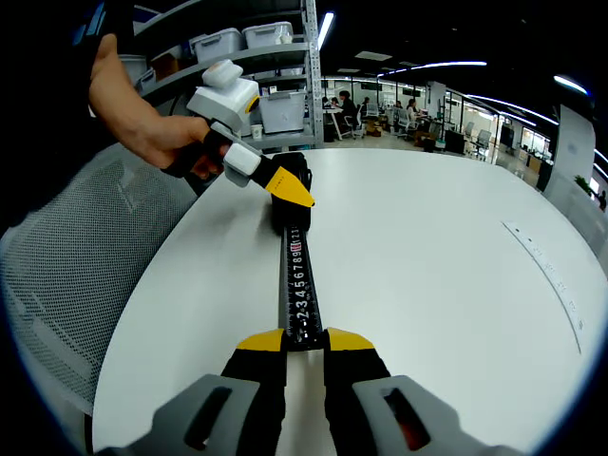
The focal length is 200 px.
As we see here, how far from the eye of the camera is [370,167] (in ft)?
1.414

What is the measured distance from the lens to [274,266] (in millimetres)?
204

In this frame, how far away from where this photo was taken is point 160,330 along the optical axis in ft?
0.451

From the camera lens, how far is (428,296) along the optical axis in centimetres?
15.6

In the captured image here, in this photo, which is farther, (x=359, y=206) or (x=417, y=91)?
(x=417, y=91)

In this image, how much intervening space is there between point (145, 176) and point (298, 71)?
2.186 meters

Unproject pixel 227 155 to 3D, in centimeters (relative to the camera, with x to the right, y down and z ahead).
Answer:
(-7.9, -7.9, 17.6)

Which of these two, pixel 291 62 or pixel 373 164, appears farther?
pixel 291 62

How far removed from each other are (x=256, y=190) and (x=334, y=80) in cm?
622.9

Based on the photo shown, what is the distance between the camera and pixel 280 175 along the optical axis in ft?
0.652

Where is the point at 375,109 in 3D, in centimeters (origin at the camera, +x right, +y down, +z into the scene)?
(197.6, -363.3, 476.7)

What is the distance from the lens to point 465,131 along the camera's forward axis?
3593 millimetres

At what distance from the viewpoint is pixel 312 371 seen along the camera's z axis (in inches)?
4.59

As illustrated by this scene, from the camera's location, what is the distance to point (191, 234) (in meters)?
0.264

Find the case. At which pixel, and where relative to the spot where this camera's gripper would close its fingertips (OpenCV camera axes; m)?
(295, 170), offset (-0.017, -0.136, 0.096)

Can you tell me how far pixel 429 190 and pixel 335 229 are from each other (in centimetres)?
23.4

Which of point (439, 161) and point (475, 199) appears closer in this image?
point (475, 199)

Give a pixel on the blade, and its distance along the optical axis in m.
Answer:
(299,279), 0.152 m

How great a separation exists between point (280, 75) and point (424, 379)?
2.420 meters
